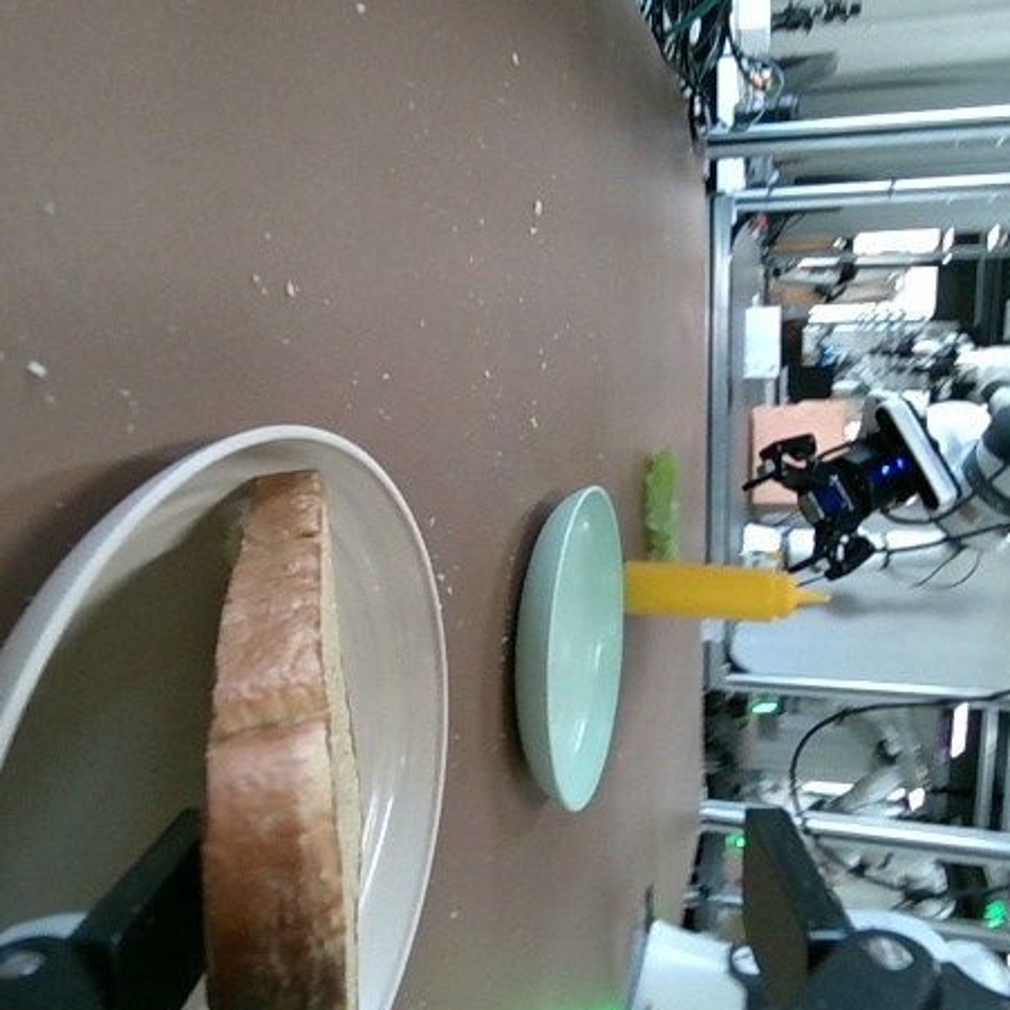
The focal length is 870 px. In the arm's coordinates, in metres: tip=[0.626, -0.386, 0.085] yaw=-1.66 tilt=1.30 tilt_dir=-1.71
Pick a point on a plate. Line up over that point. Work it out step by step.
Plate: at (92, 688)
Spot straight below the gripper: (122, 777)
Error right in the image: about -0.005 m
Error up in the image: about 0.022 m
Image right, in the arm's axes = (cos(yaw), sin(yaw)) = (cos(-1.66), sin(-1.66)) = (-0.089, -0.996)
Image up, in the arm's axes = (-sin(yaw), cos(yaw)) = (0.996, -0.089)
Move = error right * image right + error up * image up = -0.005 * (-0.089, -0.996) + 0.022 * (0.996, -0.089) = (0.022, 0.003) m
Goal = tip + move = (0.626, -0.386) + (0.022, 0.003) = (0.648, -0.383) m
Length of the move = sqrt(0.022^2 + 0.003^2) = 0.022 m
Lined up to begin with (within 0.02 m)? 0.022 >= 0.02, so no
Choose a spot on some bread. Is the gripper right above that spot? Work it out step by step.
Bread: at (281, 735)
Spot straight below the gripper: (122, 777)
Error right in the image: about -0.038 m (as if seen from straight overhead; perspective puts the point's pixel right of the landing spot)
Error up in the image: about 0.032 m
Image right, in the arm's axes = (cos(yaw), sin(yaw)) = (cos(-1.66), sin(-1.66)) = (-0.089, -0.996)
Image up, in the arm's axes = (-sin(yaw), cos(yaw)) = (0.996, -0.089)
Move = error right * image right + error up * image up = -0.038 * (-0.089, -0.996) + 0.032 * (0.996, -0.089) = (0.035, 0.035) m
Goal = tip + move = (0.626, -0.386) + (0.035, 0.035) = (0.661, -0.351) m
Length of the move = sqrt(0.035^2 + 0.035^2) = 0.049 m
Lined up (within 0.02 m)? 0.049 >= 0.02, so no
